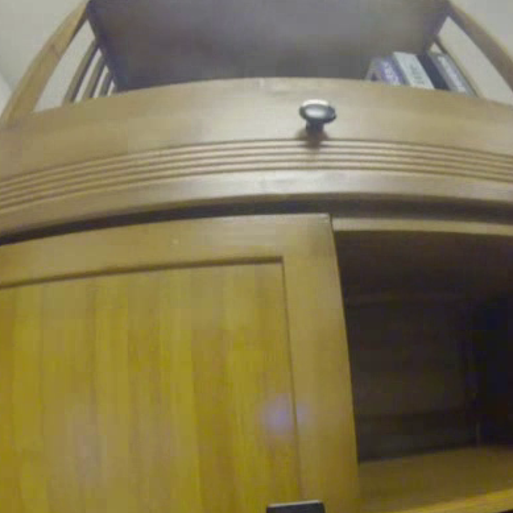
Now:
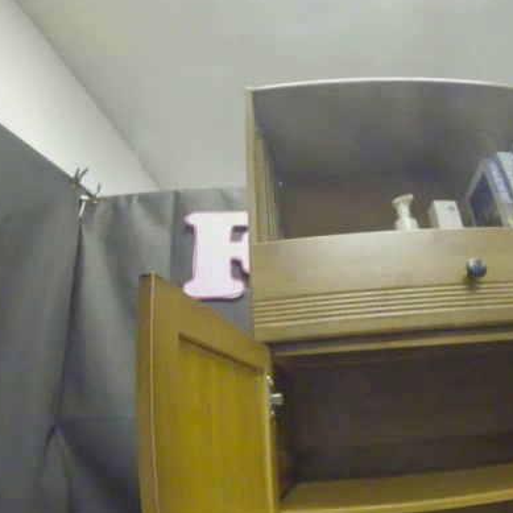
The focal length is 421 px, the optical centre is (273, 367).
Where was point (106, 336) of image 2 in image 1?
out of view
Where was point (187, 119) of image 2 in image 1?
hidden
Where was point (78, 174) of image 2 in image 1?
out of view
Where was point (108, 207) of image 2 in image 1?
out of view
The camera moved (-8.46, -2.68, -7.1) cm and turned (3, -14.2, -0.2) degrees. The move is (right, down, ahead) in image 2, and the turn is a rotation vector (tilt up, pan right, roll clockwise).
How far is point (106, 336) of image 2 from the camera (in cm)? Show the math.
Match in image 1: out of view, so can't triangulate
Estimated depth ≈ 44.6 cm
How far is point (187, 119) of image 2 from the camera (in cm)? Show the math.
Match in image 1: hidden, so can't triangulate
Estimated depth ≈ 125.5 cm
